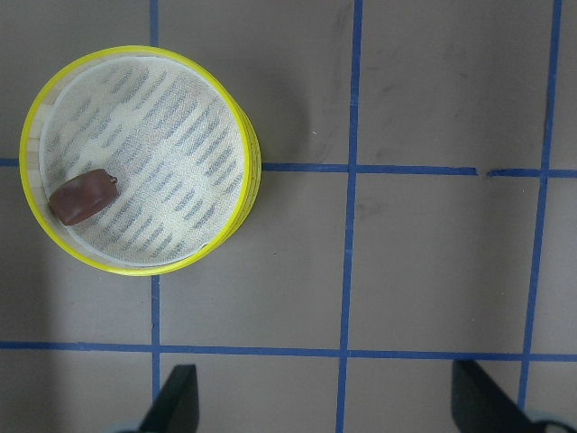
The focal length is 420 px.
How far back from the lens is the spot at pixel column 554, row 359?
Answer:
roughly 21.3 inches
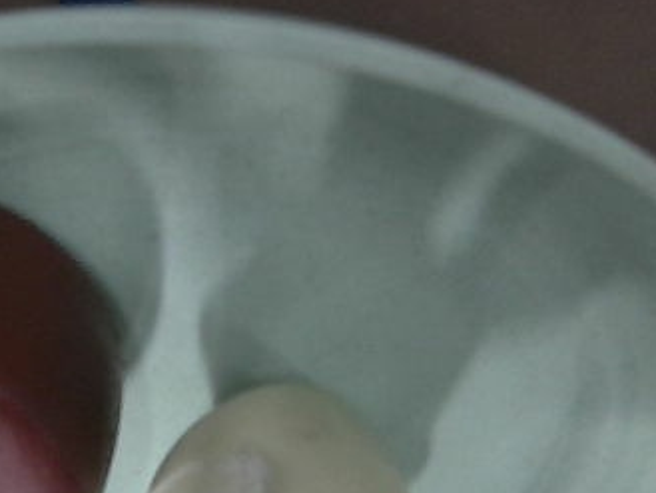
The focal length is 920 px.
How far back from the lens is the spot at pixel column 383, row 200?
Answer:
roughly 5.2 inches
